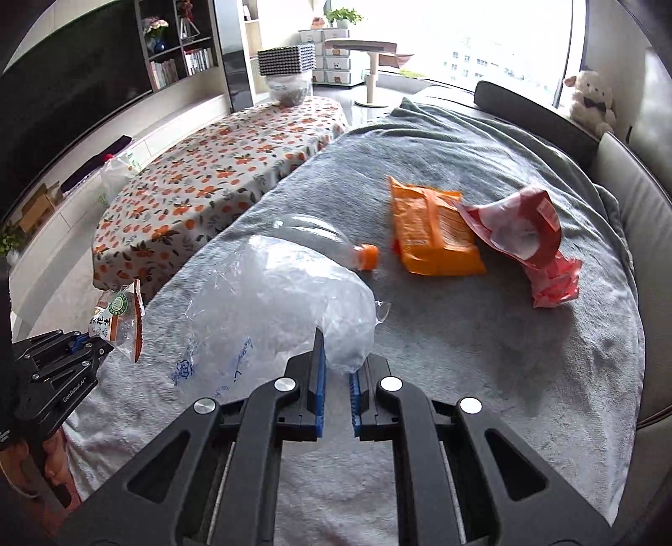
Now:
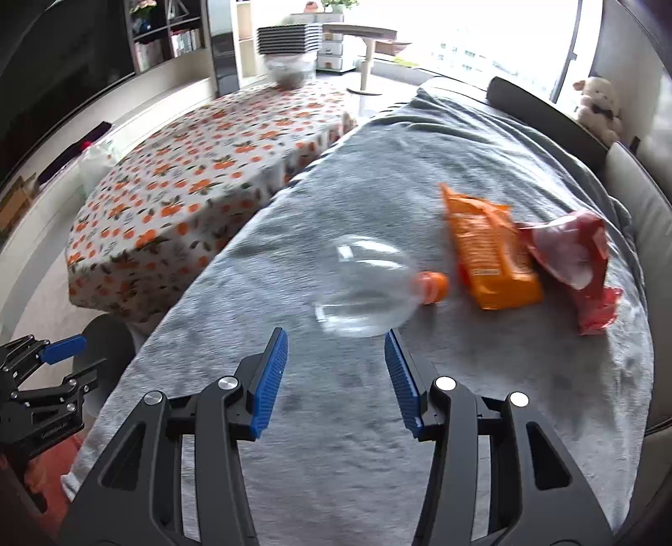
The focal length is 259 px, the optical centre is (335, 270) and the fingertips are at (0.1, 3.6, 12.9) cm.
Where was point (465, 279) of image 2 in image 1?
[398, 250]
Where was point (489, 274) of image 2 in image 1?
[418, 244]
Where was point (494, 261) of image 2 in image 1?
[424, 233]
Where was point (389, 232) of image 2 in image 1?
[341, 217]
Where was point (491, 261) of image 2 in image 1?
[421, 233]
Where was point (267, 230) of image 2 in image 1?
[249, 220]
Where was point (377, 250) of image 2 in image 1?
[309, 222]
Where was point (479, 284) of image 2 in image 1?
[406, 252]
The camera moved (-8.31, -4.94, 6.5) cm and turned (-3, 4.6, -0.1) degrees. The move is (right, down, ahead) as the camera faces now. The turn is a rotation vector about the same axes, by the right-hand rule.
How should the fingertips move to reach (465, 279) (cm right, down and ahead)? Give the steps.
Match in image 1: (398, 250)
Lens distortion: too large to triangulate
Depth by eye ≈ 24.6 cm
Right of the camera ≈ 13.5 cm
Down from the camera ≈ 1.0 cm
From the fingertips = (right, down, depth) - fingertips = (13.5, 1.0, 24.6) - (0.1, 3.6, 12.9) = (13.4, -2.6, 11.7) cm
If I closed now, would that point be between the fingertips? no
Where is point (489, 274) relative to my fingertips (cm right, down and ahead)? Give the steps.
Match in image 1: (418, 244)
Lens distortion: too large to triangulate
Depth by eye ≈ 22.8 cm
Right of the camera ≈ 15.6 cm
Down from the camera ≈ 0.4 cm
From the fingertips = (right, down, depth) - fingertips = (15.6, 0.4, 22.8) - (0.1, 3.6, 12.9) = (15.5, -3.2, 9.9) cm
If I closed now, would that point be between the fingertips? no
